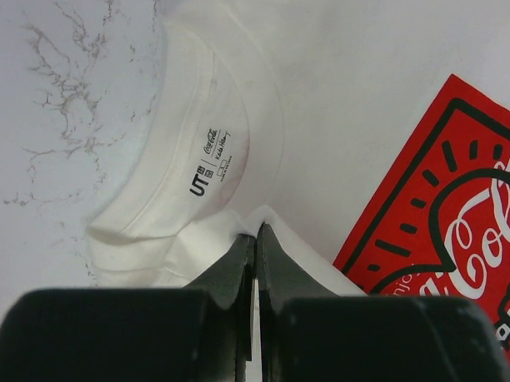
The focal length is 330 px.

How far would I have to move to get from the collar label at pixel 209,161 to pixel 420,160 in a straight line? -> 15.0 cm
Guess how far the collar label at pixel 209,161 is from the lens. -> 22.1 cm
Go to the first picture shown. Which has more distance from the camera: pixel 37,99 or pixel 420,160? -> Pixel 420,160
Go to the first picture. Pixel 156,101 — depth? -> 20.5 cm
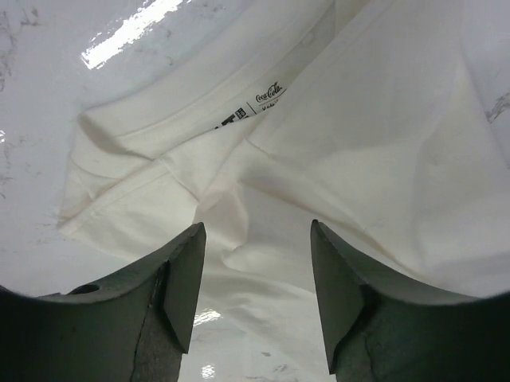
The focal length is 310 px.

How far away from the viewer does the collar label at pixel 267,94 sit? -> 16.9 cm
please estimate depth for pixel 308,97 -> 16.1 cm
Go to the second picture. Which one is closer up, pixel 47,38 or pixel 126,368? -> Pixel 126,368
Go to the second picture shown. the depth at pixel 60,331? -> 4.5 cm
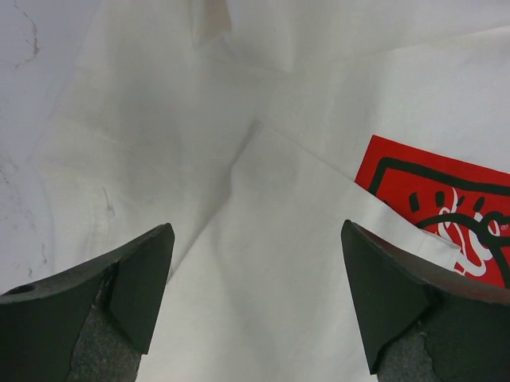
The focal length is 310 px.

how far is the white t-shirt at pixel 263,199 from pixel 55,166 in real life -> 11.3 cm
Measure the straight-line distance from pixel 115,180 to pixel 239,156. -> 6.9 cm
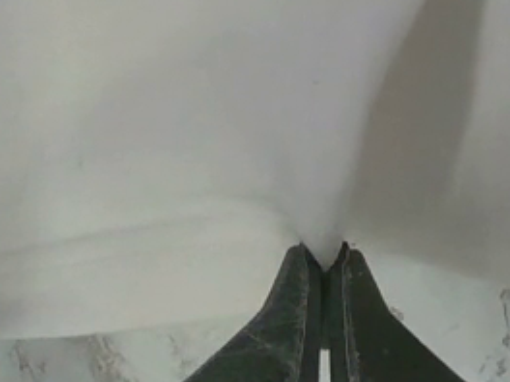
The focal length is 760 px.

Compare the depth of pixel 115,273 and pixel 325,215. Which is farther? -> Pixel 115,273
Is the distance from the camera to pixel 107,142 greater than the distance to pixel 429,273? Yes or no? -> Yes
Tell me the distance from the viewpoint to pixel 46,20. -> 21.1 cm
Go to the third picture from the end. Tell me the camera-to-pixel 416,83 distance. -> 15.2 cm
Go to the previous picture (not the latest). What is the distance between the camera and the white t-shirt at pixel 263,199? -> 18.8 cm
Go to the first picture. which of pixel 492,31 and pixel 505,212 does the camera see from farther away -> Pixel 505,212
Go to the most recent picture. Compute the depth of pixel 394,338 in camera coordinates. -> 9.8 cm
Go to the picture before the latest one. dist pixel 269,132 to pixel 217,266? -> 8.9 cm
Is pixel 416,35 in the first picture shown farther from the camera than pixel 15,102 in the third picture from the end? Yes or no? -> Yes
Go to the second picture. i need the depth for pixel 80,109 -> 17.7 cm
